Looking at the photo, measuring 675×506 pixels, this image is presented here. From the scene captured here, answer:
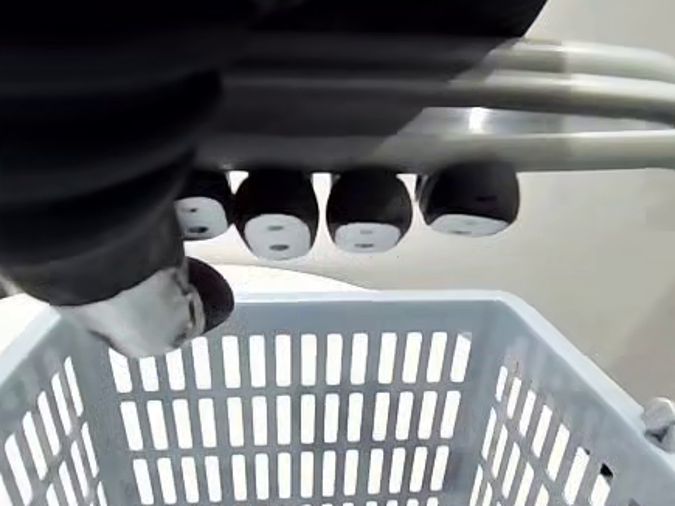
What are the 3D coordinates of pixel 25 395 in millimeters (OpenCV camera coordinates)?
(-125, 57, 176)

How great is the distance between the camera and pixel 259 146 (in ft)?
0.251

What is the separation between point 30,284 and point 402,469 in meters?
0.276

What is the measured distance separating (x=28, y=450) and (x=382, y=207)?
0.182 metres

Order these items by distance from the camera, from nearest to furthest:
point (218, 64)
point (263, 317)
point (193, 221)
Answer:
point (218, 64) < point (193, 221) < point (263, 317)

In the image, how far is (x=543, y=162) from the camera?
0.081 meters

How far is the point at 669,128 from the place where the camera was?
0.081 metres

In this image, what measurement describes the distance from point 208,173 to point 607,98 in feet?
0.220

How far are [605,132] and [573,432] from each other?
16.7 centimetres

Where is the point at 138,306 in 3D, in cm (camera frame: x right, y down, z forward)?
(-3.6, 1.0, 8.2)

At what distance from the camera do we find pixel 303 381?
0.264 metres

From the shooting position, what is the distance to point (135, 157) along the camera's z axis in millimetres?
56

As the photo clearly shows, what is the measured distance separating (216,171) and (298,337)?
0.177 metres

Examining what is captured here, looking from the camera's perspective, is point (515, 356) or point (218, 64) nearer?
point (218, 64)

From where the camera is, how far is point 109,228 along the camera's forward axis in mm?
61

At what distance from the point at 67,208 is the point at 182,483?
0.268 meters

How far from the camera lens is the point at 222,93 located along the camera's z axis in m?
0.069

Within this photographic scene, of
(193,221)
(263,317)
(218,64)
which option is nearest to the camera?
(218,64)

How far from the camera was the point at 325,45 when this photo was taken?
7.1 cm

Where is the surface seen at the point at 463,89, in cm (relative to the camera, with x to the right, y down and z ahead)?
(1.9, -2.5, 7.5)

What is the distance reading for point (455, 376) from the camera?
0.921 feet

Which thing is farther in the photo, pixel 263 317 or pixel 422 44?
pixel 263 317

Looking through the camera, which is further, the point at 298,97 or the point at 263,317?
the point at 263,317
